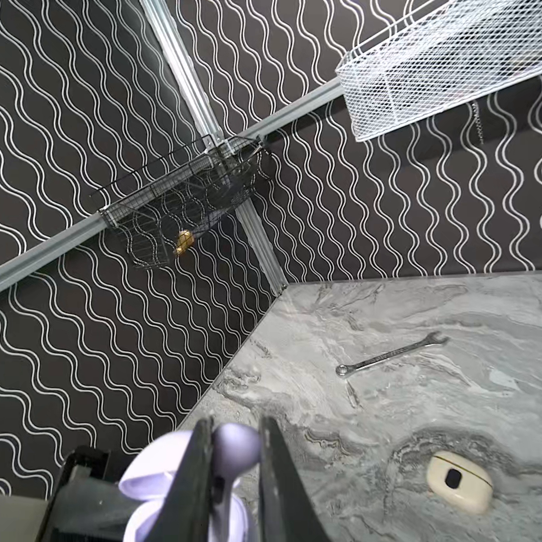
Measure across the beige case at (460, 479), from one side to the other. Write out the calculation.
True size ≈ 4.5 cm
Edge pixels: (449, 503), (470, 461)
Size in pixels = √((470 − 449)² + (503 − 461)²) = 47 px
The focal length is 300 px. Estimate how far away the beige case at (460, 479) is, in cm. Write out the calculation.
Distance = focal length × true size / size in pixels = 300 × 4.5 / 47 = 28.7 cm
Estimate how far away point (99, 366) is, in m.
0.555
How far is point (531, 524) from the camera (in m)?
0.275
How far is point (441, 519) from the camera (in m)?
0.305
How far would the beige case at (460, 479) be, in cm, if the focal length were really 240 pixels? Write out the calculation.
Distance = focal length × true size / size in pixels = 240 × 4.5 / 47 = 23.0 cm
